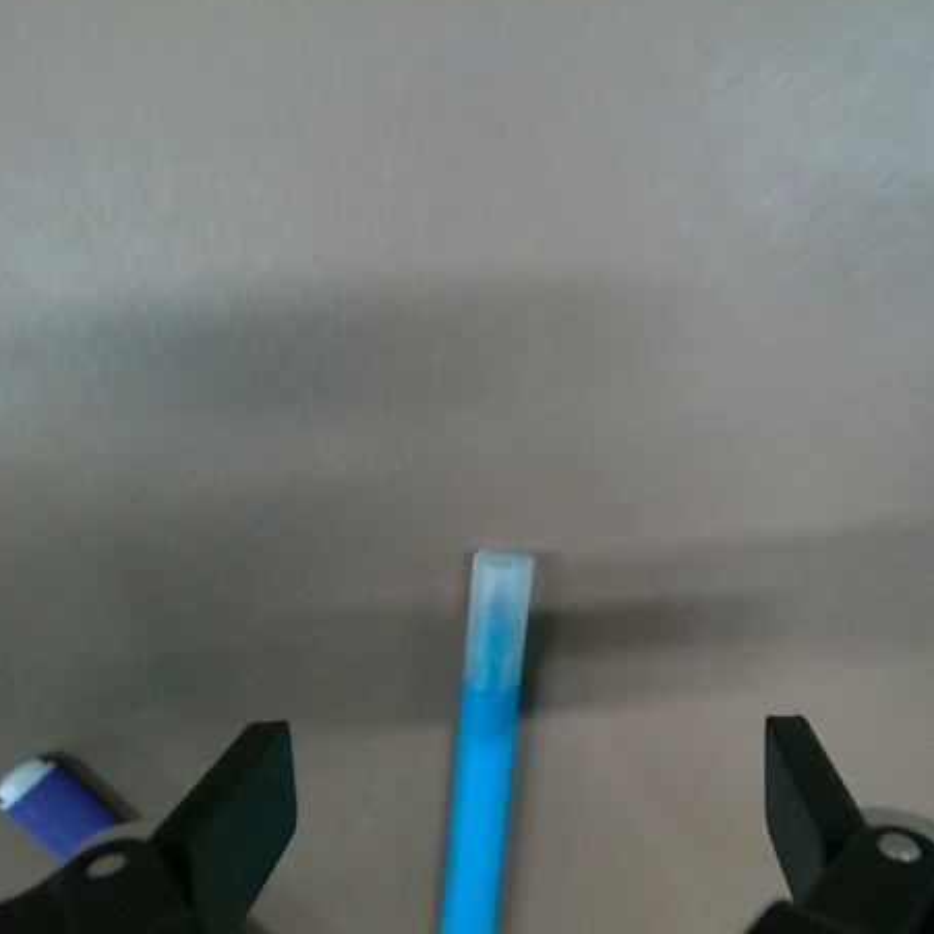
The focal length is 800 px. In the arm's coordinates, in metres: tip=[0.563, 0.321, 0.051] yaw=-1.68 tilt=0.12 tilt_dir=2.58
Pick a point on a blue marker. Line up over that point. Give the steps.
Blue marker: pixel (485, 771)
Going straight down, the gripper lands at: (550, 618)
Offset right in the image ≈ -0.018 m
Offset up in the image ≈ -0.040 m
Image right, in the arm's axes = (cos(yaw), sin(yaw)) = (cos(-1.68), sin(-1.68)) = (-0.109, -0.994)
Image up, in the arm's axes = (-sin(yaw), cos(yaw)) = (0.994, -0.109)
Move = offset right × image right + offset up × image up = -0.018 × (-0.109, -0.994) + (-0.040) × (0.994, -0.109) = (-0.038, 0.022) m
Target = tip + move = (0.563, 0.321) + (-0.038, 0.022) = (0.525, 0.343) m
Distance to move = √((-0.038)² + 0.022²) = 0.044 m
Lined up already (within 0.02 m)? 0.044 ≥ 0.02, so no
